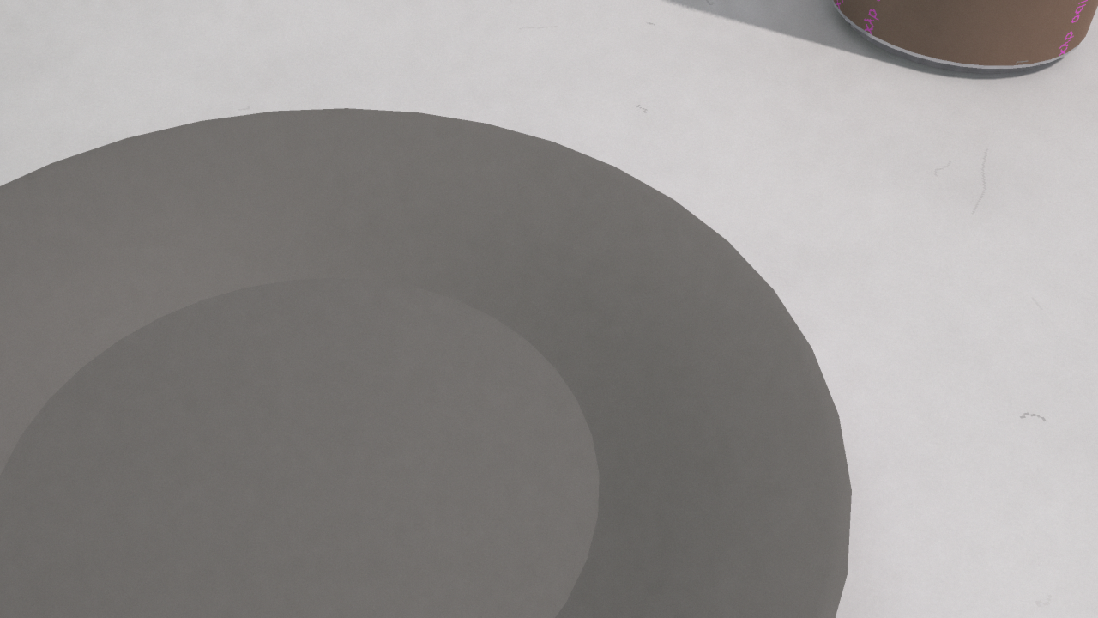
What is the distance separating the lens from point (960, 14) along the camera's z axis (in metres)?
0.298

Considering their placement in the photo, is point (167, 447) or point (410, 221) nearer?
point (167, 447)

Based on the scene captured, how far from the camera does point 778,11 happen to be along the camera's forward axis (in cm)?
33.5

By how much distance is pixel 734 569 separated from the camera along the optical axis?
0.176 meters

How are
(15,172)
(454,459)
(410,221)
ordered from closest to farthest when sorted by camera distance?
(454,459) → (410,221) → (15,172)

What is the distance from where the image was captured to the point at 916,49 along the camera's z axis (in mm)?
309

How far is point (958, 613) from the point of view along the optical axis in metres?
0.188

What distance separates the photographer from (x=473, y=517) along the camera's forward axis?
19.5 cm

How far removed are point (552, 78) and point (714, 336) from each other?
11.8cm

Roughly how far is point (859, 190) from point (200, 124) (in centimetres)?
15.3

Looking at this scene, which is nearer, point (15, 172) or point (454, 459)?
point (454, 459)

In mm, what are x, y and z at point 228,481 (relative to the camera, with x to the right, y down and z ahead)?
(-56, 30, 198)

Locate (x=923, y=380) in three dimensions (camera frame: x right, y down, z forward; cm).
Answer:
(7.5, 1.4, 22.7)

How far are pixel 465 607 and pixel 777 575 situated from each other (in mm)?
49

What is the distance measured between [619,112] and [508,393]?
0.347 feet

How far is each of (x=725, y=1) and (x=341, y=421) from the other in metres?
0.194

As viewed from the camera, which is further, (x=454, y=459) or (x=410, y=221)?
(x=410, y=221)

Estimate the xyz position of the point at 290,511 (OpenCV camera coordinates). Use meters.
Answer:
(-0.044, 0.034, 0.194)

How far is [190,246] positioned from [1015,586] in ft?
0.558

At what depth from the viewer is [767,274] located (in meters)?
0.249

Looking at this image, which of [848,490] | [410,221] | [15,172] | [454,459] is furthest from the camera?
[15,172]

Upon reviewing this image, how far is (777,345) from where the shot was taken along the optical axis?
0.206 meters

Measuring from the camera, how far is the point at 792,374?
20.1 cm
